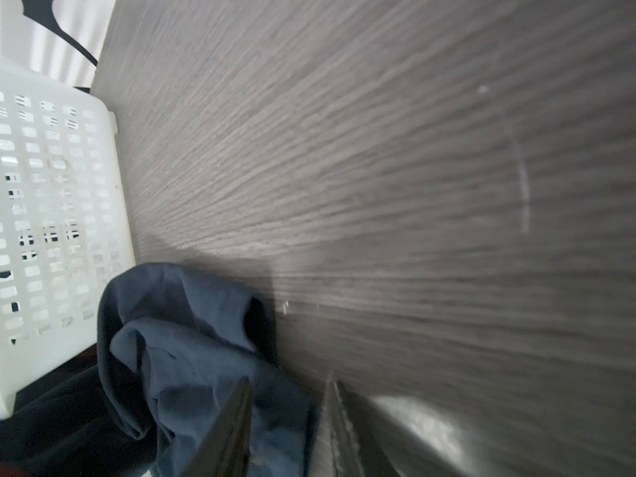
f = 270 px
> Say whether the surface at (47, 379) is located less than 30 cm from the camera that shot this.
yep
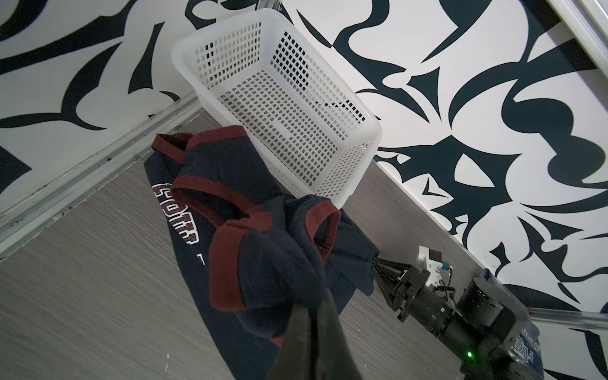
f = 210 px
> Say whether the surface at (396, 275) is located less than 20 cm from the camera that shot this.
nope
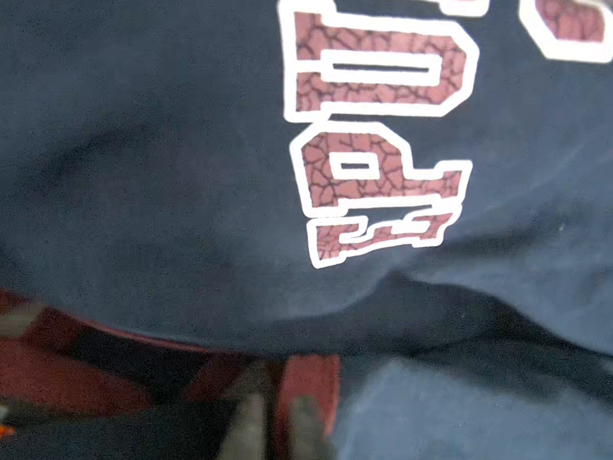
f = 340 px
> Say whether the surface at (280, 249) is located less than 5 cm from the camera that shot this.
nope
